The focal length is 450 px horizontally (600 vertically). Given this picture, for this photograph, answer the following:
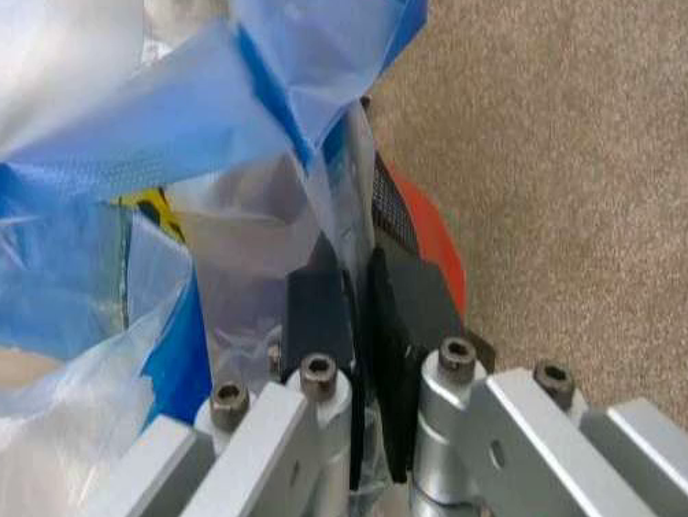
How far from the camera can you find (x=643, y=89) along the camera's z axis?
390mm

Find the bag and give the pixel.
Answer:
(213, 125)

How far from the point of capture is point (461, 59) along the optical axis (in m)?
0.458

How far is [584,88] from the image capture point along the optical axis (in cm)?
40.9

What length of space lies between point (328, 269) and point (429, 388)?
37mm

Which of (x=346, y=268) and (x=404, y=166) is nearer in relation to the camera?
(x=346, y=268)

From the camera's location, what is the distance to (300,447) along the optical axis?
0.072 meters

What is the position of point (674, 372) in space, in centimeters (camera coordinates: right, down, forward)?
(23.9, 6.2, 34.3)

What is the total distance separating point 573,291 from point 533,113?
0.417 ft

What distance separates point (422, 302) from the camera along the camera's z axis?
10.1 centimetres

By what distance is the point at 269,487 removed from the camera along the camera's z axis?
0.203 feet

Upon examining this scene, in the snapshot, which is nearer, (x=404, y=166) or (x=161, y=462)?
(x=161, y=462)

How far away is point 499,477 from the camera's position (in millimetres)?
75

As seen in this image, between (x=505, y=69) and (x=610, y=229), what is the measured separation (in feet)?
0.477

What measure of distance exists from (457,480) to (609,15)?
0.428 m

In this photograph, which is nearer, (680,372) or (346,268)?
(346,268)

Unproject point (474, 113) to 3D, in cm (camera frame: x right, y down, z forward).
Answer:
(12.7, -10.6, 44.6)

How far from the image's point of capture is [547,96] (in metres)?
0.420
